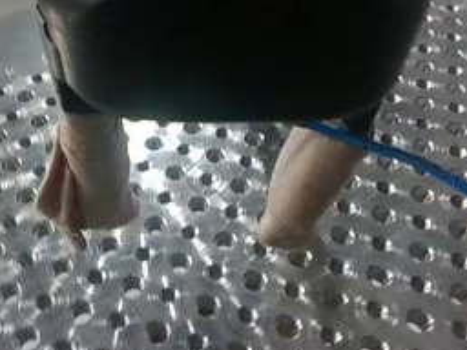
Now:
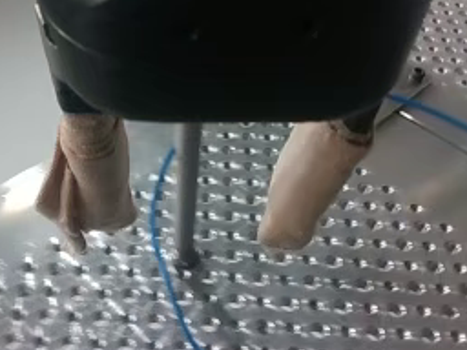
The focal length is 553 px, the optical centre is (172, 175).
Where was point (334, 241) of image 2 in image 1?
[430, 86]
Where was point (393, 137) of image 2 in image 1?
out of view
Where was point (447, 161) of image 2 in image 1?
out of view
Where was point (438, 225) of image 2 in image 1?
out of view
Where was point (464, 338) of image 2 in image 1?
out of view
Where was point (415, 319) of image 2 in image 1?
out of view
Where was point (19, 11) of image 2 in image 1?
out of view
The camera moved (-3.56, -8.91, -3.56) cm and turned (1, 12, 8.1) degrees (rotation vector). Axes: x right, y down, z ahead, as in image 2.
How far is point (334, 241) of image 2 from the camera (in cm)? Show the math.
Match in image 1: (430, 86)
Lens distortion: small
Without the rotation = (430, 86) rotated by (-1, -12, -8.1) degrees = (287, 76)
Parallax in y = 76 - 241 = -165 px
Pixels from centre = 76 - 175 = -99 px
Depth = (focal length * move down - pixels from centre * move ahead) / parallax = (553 * (-8.91) - (-99) * (-3.56)) / (-165) = (-4927.23 - 352.44) / (-165) = -5279.67 / (-165) = 32.0 cm
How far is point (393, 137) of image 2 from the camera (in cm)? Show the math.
Match in image 1: out of view, so can't triangulate
Depth by eye ~ 38.1 cm
